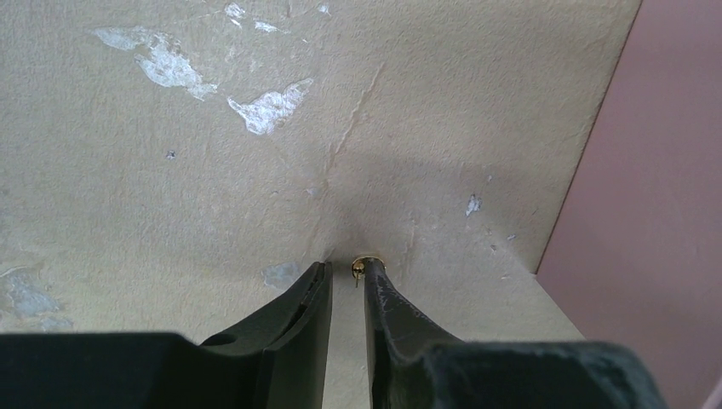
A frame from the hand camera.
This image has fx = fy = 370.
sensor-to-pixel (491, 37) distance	126 millimetres.
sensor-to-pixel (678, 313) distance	92 millimetres.
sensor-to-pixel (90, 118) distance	132 millimetres.
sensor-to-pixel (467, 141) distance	138 millimetres.
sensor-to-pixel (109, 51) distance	124 millimetres.
